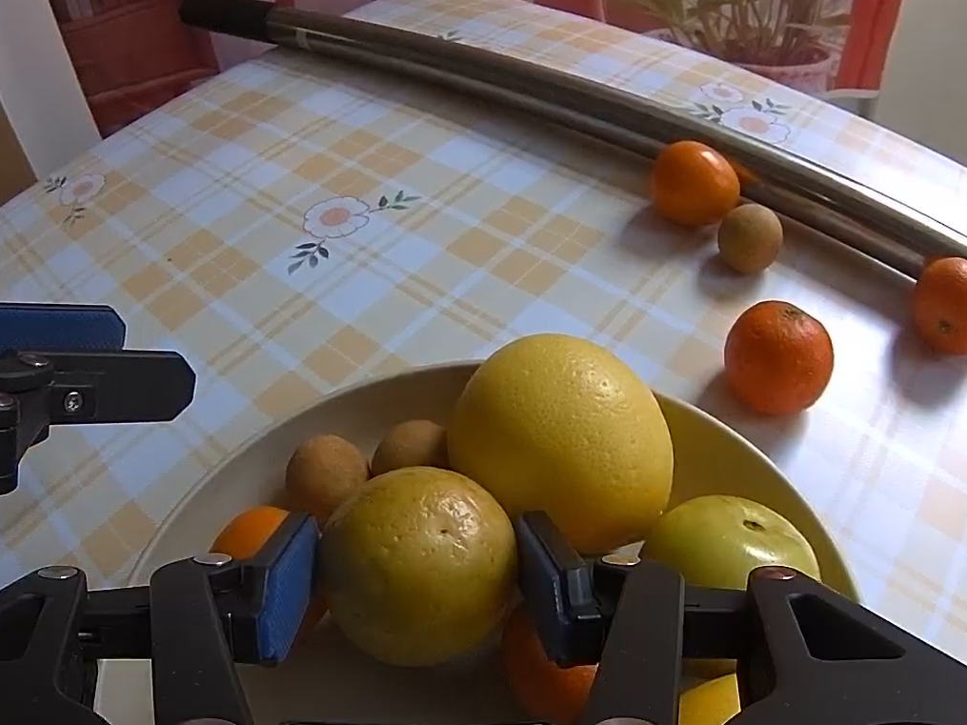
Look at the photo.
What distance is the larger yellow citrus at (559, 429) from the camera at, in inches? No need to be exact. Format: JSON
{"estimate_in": 7}
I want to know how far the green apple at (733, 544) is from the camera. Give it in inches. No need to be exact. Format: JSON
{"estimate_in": 6}
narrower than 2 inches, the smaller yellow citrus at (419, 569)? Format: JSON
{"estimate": true}
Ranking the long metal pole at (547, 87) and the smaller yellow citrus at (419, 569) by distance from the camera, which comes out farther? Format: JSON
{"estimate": "long metal pole"}
